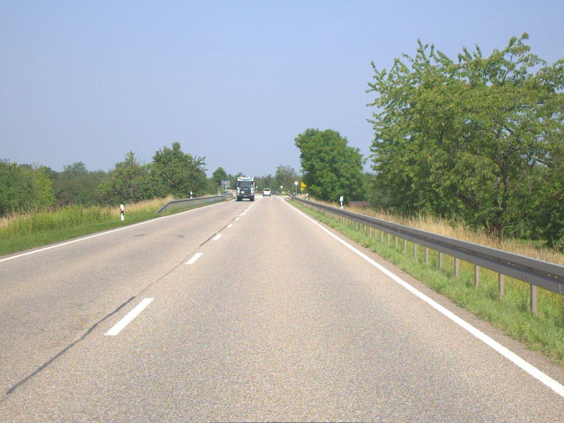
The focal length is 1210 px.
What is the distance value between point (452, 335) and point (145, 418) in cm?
550

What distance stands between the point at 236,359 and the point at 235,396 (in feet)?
6.46

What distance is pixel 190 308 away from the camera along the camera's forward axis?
15461 mm

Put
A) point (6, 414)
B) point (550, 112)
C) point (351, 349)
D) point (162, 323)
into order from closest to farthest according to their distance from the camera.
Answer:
point (6, 414) < point (351, 349) < point (162, 323) < point (550, 112)

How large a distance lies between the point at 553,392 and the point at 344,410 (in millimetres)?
1879

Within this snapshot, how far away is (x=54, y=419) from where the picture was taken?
801 cm

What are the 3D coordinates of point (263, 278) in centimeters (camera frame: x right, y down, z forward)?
(-32, 115, 2083)

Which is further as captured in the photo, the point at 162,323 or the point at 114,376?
the point at 162,323

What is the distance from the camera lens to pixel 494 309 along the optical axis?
48.5ft

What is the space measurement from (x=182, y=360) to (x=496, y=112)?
29348 millimetres

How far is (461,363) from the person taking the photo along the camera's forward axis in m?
10.8

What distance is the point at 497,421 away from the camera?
8159 millimetres

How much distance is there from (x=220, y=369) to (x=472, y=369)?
7.19ft

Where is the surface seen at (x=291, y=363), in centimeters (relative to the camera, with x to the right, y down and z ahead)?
(8, 134, 1071)

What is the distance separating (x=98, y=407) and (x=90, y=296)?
8.64 m

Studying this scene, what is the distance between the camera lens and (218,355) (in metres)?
11.3

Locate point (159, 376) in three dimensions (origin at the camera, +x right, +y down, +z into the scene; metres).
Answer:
(-1.00, 1.35, 9.93)

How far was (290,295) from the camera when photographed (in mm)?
17608

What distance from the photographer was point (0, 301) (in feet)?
53.1

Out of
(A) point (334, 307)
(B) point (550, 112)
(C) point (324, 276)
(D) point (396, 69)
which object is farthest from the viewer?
(D) point (396, 69)

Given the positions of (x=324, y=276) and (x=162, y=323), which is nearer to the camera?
(x=162, y=323)

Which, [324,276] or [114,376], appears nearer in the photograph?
[114,376]

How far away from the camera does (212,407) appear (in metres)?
8.56
